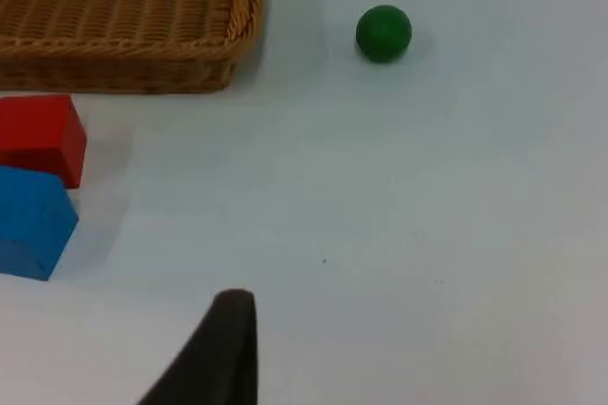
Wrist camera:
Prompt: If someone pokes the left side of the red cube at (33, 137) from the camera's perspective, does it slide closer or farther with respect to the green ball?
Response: closer

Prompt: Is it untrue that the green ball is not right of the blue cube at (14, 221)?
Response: yes

